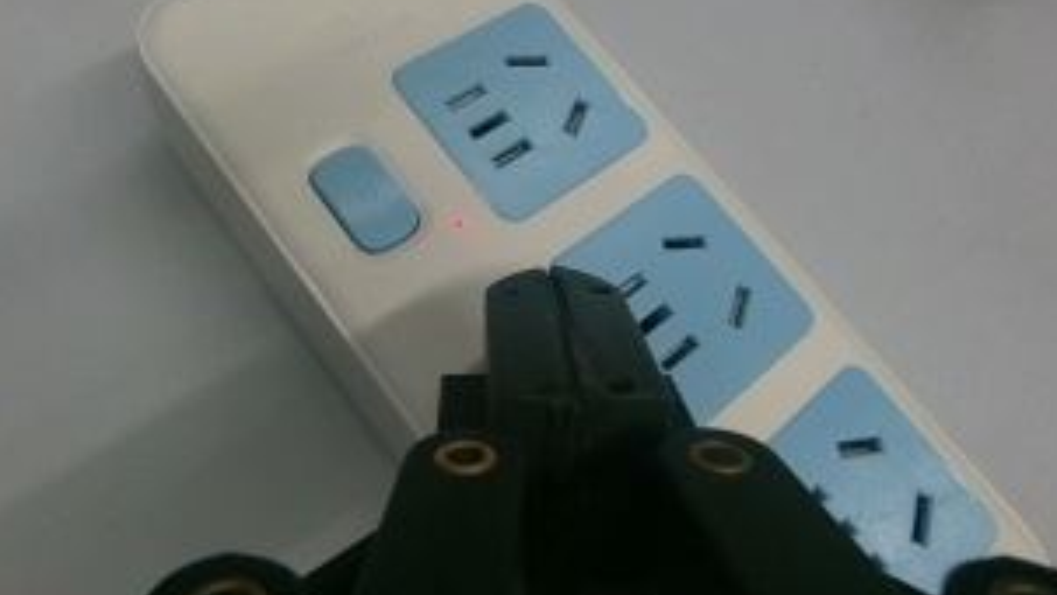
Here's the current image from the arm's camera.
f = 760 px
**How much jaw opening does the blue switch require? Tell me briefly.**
Just about 0.011 metres.

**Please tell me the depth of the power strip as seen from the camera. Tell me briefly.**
Close to 0.124 metres.

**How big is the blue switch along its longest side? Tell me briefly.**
It comes to about 0.018 metres.

